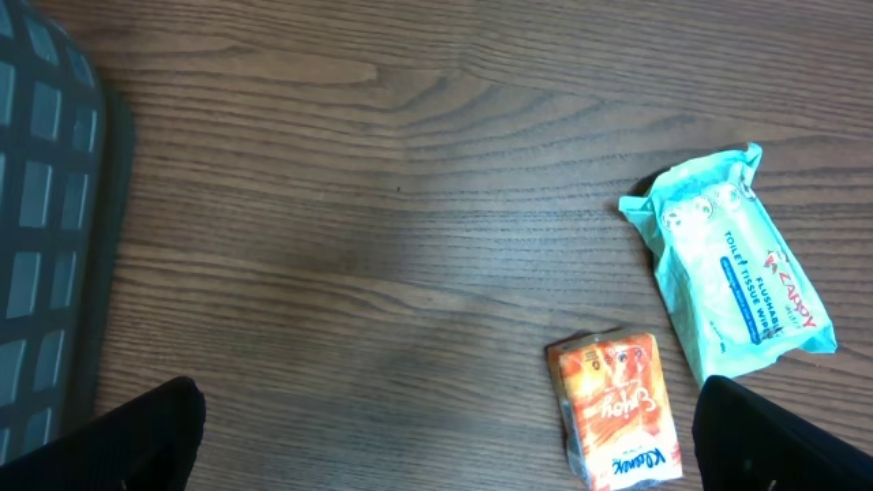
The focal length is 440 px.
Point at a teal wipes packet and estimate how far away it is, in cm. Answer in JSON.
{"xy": [738, 292], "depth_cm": 22.5}
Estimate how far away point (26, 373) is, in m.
0.184
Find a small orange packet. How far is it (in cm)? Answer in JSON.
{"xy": [604, 366], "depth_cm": 22.3}
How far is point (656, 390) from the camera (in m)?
0.221
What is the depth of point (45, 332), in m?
0.192
